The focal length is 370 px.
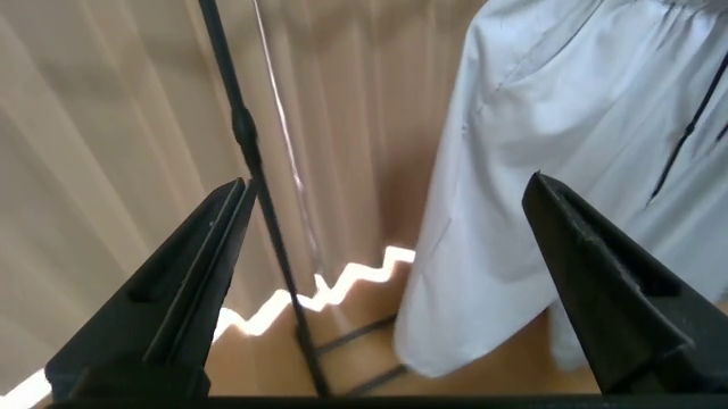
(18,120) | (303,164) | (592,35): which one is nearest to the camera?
(592,35)

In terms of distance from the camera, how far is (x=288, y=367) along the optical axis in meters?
1.039

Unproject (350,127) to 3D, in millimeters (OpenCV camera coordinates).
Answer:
(-23, -177, 879)

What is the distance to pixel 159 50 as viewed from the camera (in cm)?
63.5

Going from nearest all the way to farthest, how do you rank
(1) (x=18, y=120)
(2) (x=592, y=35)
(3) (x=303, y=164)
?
(2) (x=592, y=35), (1) (x=18, y=120), (3) (x=303, y=164)

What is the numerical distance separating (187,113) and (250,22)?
0.218m

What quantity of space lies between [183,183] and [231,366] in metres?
0.574

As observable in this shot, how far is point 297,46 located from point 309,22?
50mm

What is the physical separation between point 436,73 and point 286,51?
37.3 centimetres

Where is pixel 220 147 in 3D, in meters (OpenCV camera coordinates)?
(-0.301, -0.119, 0.794)

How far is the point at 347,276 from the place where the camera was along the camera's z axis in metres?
1.214

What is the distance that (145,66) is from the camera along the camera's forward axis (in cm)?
63.1

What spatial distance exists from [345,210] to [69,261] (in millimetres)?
641

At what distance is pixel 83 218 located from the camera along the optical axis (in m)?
0.745

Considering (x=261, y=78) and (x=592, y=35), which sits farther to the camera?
(x=261, y=78)

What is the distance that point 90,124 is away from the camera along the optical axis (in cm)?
65.4

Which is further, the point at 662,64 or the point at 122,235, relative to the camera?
the point at 122,235

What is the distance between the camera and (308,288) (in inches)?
45.03

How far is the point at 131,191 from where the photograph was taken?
0.755 metres

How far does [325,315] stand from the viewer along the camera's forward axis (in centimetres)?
115.7

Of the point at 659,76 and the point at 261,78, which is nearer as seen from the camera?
the point at 659,76

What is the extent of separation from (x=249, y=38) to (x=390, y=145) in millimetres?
437

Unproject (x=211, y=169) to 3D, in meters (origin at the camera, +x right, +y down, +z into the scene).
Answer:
(-0.328, -0.071, 0.812)
